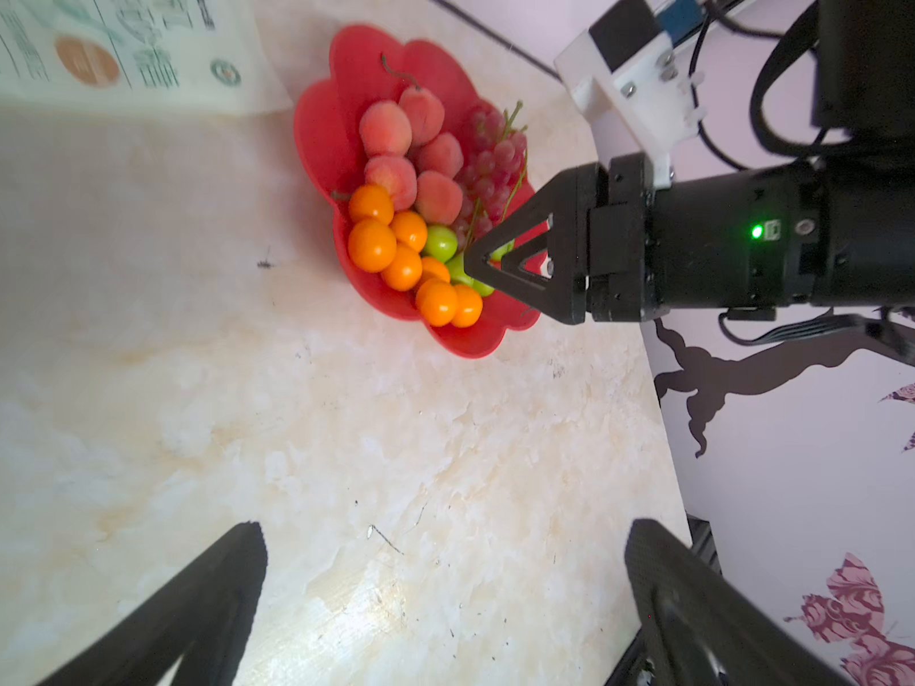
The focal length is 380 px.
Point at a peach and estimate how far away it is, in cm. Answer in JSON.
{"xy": [385, 124], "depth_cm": 29.3}
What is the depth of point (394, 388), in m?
0.295
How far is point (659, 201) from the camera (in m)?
0.174
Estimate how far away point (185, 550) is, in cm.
19.4
